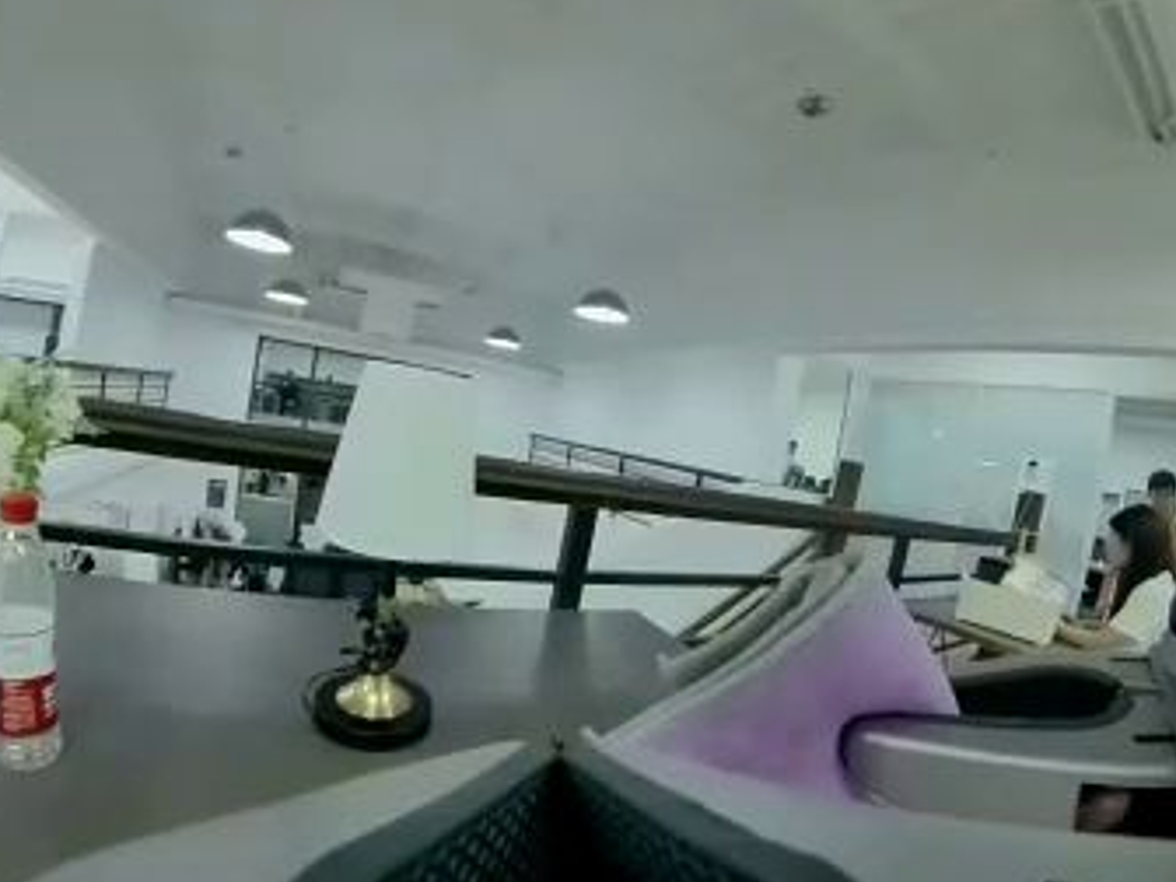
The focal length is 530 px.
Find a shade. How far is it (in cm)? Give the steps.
Pixel: (404, 474)
Endpoints: (389, 559), (421, 369)
Size in pixels = √((421 - 389)² + (559 - 369)²) = 193 px
Real size ≈ 17.3 cm
Distance = focal length × real size / size in pixels = 530 × 17.3 / 193 = 47.5 cm
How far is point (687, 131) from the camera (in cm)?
351.5
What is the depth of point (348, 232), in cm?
519.0
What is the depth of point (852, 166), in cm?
349.0
